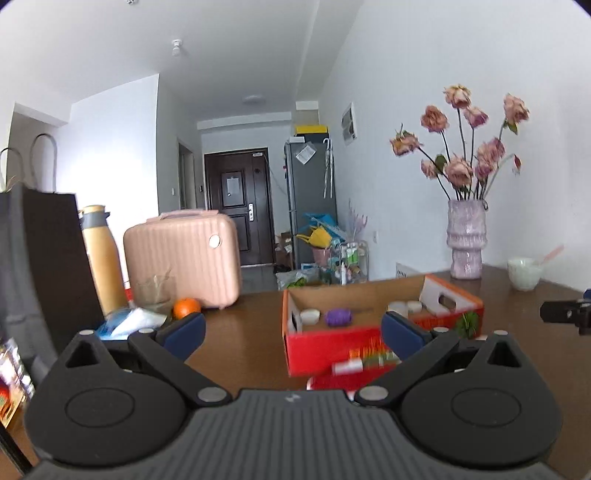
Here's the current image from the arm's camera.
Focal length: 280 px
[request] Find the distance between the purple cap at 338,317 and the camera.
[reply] The purple cap at 338,317 sits about 1.7 ft away.
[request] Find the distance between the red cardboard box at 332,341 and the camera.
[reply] The red cardboard box at 332,341 sits about 1.2 ft away.
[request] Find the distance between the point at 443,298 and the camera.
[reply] The point at 443,298 sits about 1.7 ft away.
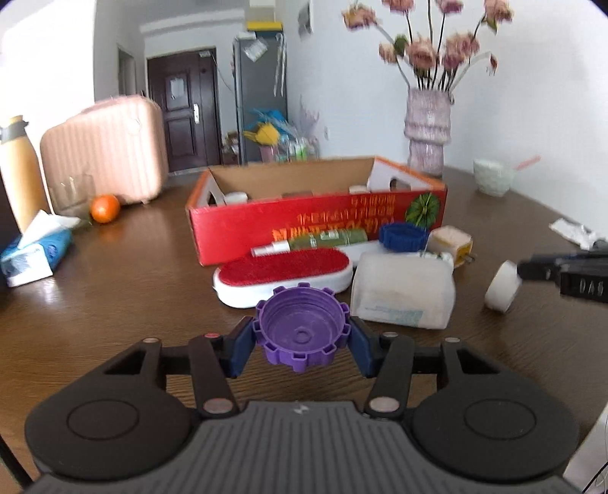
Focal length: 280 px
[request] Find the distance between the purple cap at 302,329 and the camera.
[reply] The purple cap at 302,329 sits about 0.5 ft away.
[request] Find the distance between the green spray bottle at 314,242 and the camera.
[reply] The green spray bottle at 314,242 sits about 1.0 ft away.
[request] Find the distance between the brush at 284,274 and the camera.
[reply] The brush at 284,274 sits about 0.8 ft away.
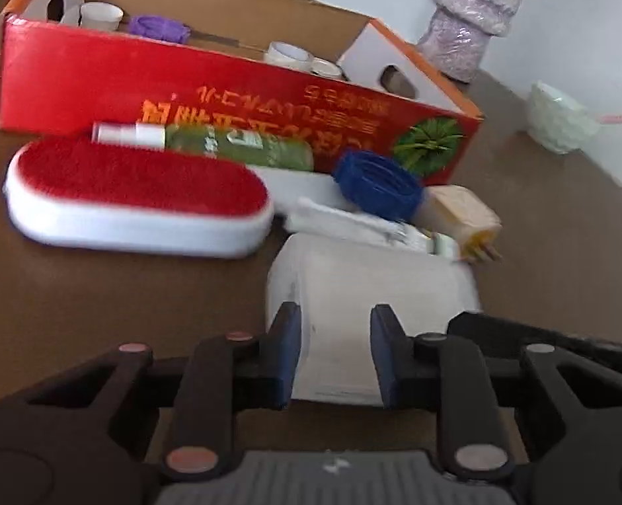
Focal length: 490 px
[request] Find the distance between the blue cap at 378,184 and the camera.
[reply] The blue cap at 378,184 sits about 0.9 ft away.
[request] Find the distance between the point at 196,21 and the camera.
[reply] The point at 196,21 sits about 1.4 ft away.
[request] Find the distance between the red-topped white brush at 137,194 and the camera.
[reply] The red-topped white brush at 137,194 sits about 0.7 ft away.
